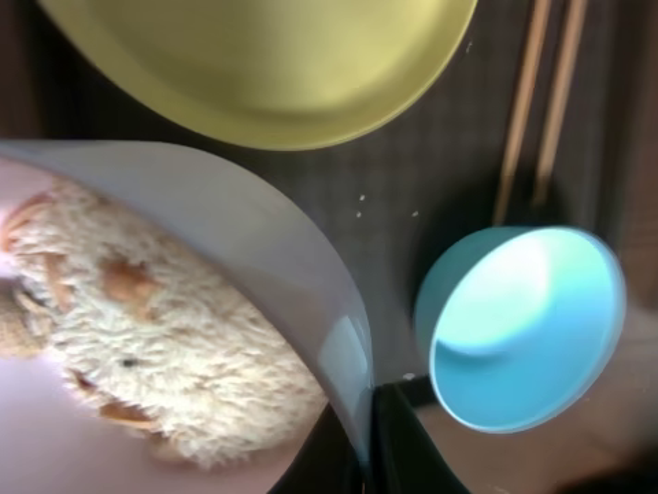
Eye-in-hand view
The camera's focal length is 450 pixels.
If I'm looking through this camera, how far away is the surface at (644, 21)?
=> It's about 24.6 cm away.
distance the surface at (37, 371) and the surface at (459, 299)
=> About 20.8 cm, straight-line.
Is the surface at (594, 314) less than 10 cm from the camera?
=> No.
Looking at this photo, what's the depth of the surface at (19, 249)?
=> About 12.1 cm.
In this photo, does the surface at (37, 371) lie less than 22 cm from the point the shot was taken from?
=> Yes.
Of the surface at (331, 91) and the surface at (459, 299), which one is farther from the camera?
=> Probably the surface at (459, 299).
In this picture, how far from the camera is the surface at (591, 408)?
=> I'd estimate 33.6 cm.
